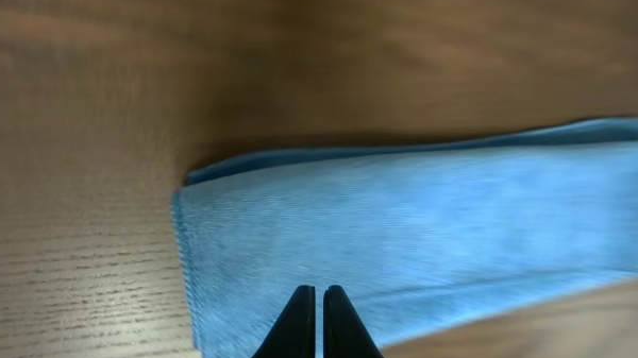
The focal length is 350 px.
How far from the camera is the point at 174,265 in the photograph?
0.543 ft

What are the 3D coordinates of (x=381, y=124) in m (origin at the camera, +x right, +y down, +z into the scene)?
(0.034, -0.030, 0.193)

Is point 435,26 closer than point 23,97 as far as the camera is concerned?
No

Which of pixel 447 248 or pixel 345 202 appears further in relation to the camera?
pixel 447 248

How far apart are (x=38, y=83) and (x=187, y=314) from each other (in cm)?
12.3

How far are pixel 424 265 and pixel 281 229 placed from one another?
8.7cm

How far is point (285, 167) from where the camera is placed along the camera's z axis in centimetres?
17.2

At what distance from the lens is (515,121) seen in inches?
8.65

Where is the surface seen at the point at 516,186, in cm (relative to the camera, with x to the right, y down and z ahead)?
(12.1, 0.5, 21.1)

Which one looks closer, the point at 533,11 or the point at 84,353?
the point at 84,353

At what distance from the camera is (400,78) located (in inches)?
7.64

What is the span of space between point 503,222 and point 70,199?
23.2 centimetres

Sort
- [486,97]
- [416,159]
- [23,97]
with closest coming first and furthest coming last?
[23,97] → [416,159] → [486,97]

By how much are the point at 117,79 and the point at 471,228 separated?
0.663 ft

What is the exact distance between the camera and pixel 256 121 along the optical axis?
17.2 centimetres

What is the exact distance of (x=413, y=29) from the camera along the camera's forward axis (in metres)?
0.194

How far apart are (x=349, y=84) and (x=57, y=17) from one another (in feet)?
0.442

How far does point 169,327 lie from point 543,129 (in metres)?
0.253

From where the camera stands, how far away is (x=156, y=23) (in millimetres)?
156

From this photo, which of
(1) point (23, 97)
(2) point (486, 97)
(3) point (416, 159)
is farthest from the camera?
(2) point (486, 97)

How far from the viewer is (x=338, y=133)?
18.6 cm

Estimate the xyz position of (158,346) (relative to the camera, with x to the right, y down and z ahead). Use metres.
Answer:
(-0.078, 0.082, 0.166)

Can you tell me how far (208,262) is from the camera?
163 millimetres
